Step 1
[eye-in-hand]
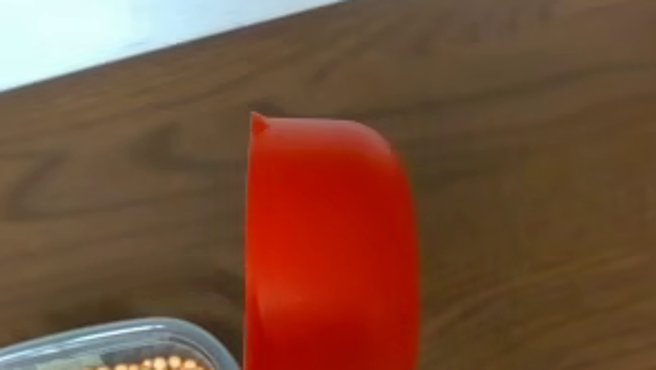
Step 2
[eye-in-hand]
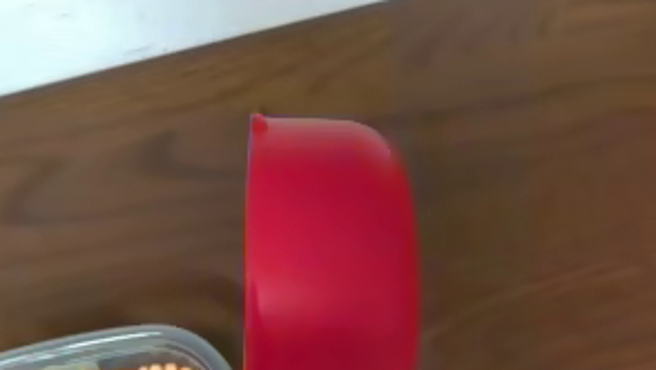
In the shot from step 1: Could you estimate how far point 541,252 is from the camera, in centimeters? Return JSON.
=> {"estimate_cm": 42.4}
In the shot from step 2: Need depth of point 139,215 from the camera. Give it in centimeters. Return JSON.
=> {"estimate_cm": 43.3}
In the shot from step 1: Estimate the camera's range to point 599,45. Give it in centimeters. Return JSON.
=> {"estimate_cm": 50.7}
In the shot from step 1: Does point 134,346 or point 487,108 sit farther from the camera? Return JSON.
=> {"estimate": "point 487,108"}
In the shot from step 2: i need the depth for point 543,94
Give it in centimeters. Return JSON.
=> {"estimate_cm": 49.3}
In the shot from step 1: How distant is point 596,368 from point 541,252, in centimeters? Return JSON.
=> {"estimate_cm": 7.0}
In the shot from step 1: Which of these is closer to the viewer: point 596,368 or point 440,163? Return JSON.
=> {"estimate": "point 596,368"}
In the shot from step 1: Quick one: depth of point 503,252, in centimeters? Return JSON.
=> {"estimate_cm": 42.4}
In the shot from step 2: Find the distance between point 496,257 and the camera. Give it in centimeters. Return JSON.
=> {"estimate_cm": 42.7}
